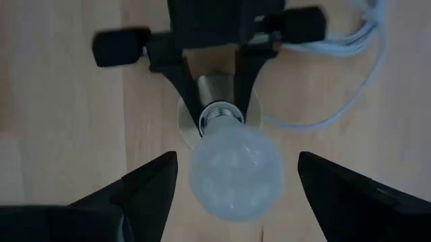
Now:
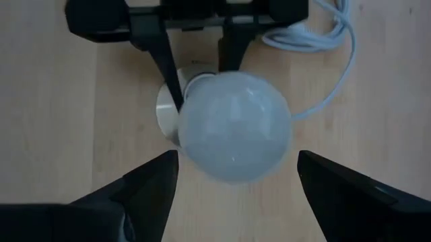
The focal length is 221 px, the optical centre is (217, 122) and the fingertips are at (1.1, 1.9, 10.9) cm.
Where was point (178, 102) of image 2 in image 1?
[195, 117]
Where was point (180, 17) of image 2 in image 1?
[193, 47]
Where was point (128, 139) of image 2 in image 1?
[154, 138]
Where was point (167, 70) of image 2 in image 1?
[185, 91]
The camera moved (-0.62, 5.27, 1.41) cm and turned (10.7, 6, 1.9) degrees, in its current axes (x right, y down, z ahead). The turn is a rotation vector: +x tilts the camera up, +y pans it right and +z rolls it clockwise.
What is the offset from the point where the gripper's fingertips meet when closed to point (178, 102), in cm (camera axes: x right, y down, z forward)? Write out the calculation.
Match in image 1: (195, 117)
Lens distortion: small
Without the rotation = (195, 117) rotated by (-10.7, -6, -1.9) degrees = (171, 160)
Parallax in y = 160 - 102 = 58 px
Pixels from centre = 160 - 122 = 38 px
Depth = (focal length × move down - pixels from centre × move ahead) / parallax = (221 × 5.27 - 38 × 1.41) / 58 = (1164.67 - 53.58) / 58 = 1111.09 / 58 = 19.2 cm
Right of the camera = (x - centre x) × depth / focal length = (178 - 217) × 19.2 / 221 = -3.4 cm
Down from the camera = (y - centre y) × depth / focal length = (102 - 122) × 19.2 / 221 = -1.7 cm
From the fingertips = (right, down, depth) - fingertips = (-3.4, -1.7, 19.2) - (1.1, 1.9, 10.9) = (-4.5, -3.6, 8.3) cm
Is that point where the fingertips would close? no
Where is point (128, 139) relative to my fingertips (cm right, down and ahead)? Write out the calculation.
Match in image 1: (154, 138)
Lens distortion: small
Without the rotation = (154, 138) rotated by (-10.7, -6, -1.9) degrees = (127, 185)
Parallax in y = 185 - 139 = 46 px
Pixels from centre = 185 - 122 = 63 px
Depth = (focal length × move down - pixels from centre × move ahead) / parallax = (221 × 5.27 - 63 × 1.41) / 46 = (1164.67 - 88.83) / 46 = 1075.84 / 46 = 23.4 cm
Right of the camera = (x - centre x) × depth / focal length = (128 - 217) × 23.4 / 221 = -9.4 cm
Down from the camera = (y - centre y) × depth / focal length = (139 - 122) × 23.4 / 221 = 1.8 cm
From the fingertips = (right, down, depth) - fingertips = (-9.4, 1.8, 23.4) - (1.1, 1.9, 10.9) = (-10.5, -0.1, 12.5) cm
Is that point where the fingertips would close? no
